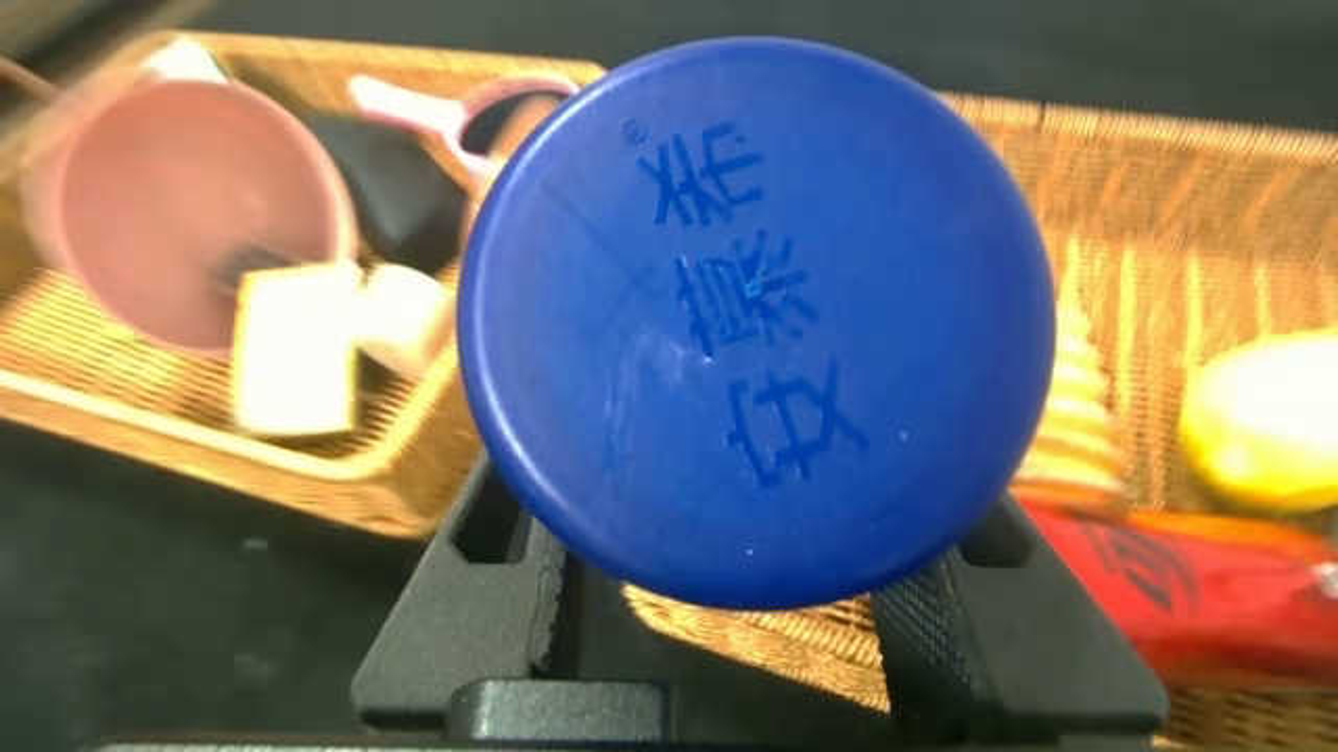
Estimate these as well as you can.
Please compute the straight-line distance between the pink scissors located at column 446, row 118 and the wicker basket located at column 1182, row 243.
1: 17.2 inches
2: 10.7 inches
1
